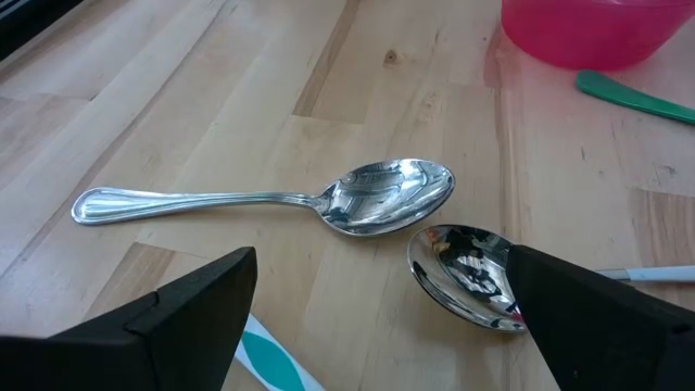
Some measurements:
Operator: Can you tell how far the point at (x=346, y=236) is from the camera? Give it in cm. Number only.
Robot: 16.1
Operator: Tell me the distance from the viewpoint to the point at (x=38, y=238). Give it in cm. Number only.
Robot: 16.7
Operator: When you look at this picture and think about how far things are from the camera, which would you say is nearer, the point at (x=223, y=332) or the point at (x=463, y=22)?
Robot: point at (x=223, y=332)
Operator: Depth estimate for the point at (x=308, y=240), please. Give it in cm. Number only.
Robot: 16.1
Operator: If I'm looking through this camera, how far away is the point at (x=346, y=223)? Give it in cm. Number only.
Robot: 15.5
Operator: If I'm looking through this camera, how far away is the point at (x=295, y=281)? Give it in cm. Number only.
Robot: 15.0
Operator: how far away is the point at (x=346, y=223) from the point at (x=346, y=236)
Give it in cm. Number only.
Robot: 0.9
